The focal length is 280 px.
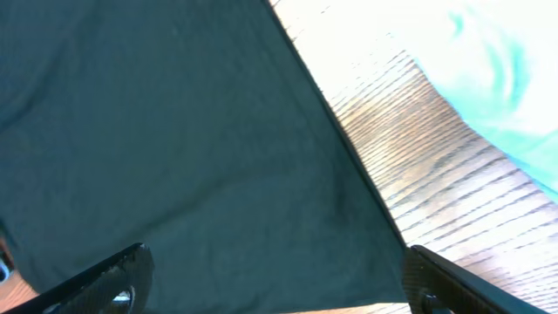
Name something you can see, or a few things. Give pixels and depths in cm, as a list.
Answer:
- light blue T-shirt (497,79): 15.5 cm

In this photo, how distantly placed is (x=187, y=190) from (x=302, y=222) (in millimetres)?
128

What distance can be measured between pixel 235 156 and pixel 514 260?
9.11 inches

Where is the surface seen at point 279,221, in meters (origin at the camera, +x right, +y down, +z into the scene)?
(0.003, 0.062, 0.268)

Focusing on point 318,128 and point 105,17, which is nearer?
point 318,128

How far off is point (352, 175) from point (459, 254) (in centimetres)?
10.0

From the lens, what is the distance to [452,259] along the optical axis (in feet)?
0.718

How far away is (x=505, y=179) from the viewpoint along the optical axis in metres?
0.189

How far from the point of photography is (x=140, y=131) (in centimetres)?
29.9

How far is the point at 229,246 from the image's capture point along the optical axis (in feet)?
0.992

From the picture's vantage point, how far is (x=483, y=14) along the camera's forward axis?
0.506 feet

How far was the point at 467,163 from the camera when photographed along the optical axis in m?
0.195

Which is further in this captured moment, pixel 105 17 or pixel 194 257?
pixel 194 257

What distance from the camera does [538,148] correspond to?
0.161 metres

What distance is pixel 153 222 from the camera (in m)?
0.337

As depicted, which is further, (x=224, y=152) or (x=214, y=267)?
(x=214, y=267)

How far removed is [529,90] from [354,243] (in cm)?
16.2

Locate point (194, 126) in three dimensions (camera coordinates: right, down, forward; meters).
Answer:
(-0.078, -0.028, 0.271)
